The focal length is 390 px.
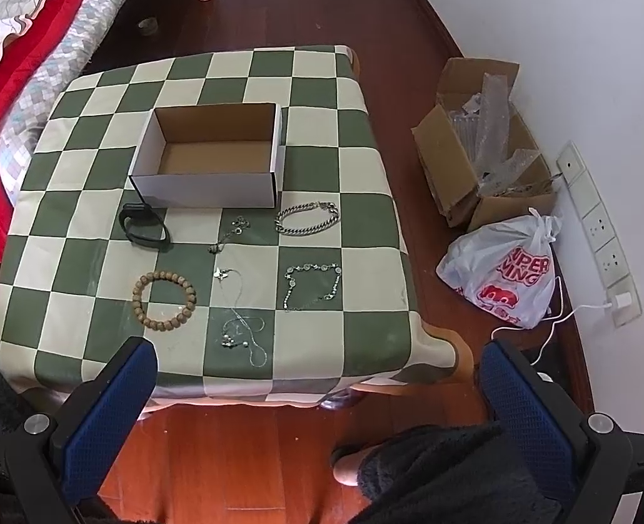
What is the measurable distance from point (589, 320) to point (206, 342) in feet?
2.80

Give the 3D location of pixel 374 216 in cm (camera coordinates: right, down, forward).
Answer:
(6.7, -5.8, 49.4)

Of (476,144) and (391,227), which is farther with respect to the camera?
(476,144)

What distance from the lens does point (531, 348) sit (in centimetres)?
86.4

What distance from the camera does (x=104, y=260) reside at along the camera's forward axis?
445 millimetres

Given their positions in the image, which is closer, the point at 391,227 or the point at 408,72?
the point at 391,227

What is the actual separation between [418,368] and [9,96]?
2.798 feet

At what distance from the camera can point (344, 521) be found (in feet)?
2.28

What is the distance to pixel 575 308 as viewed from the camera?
0.82m

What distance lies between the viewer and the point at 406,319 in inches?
17.19

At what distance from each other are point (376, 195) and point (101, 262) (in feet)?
1.24

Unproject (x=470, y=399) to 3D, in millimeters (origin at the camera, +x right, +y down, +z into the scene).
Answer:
(349, 329, 828)

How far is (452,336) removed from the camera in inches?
19.26

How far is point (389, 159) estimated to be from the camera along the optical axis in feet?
3.65

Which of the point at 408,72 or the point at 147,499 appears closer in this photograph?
the point at 147,499

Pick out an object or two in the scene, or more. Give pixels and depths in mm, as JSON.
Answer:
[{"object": "checkered table", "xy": [90, 305], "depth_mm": 419}]

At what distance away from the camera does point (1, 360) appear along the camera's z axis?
14.60 inches

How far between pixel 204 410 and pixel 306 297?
503mm
